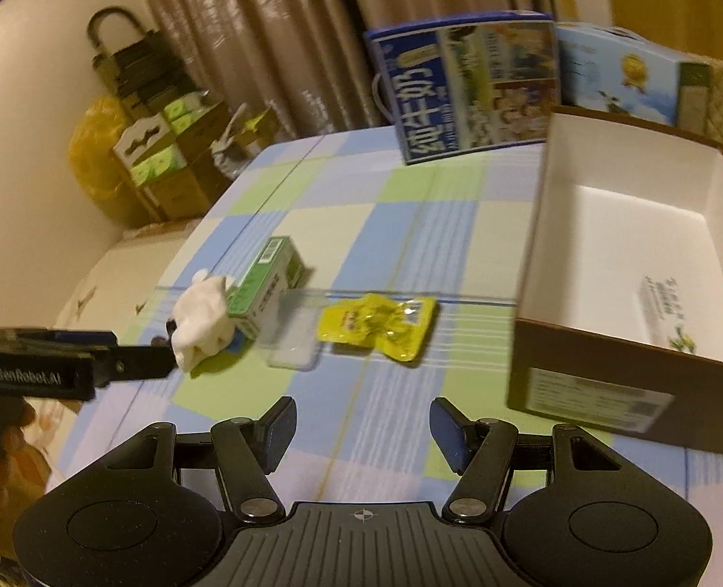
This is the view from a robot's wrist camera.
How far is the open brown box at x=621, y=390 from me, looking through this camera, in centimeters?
Its depth is about 17 centimeters.

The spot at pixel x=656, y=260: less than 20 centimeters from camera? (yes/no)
no

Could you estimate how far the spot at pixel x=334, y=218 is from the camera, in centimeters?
Depth: 50 centimeters.

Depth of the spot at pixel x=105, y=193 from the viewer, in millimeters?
1315 millimeters.

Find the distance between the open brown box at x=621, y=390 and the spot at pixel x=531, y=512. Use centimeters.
Looks like 18 centimeters.

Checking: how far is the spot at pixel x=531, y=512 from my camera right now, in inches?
Maybe 2 inches.

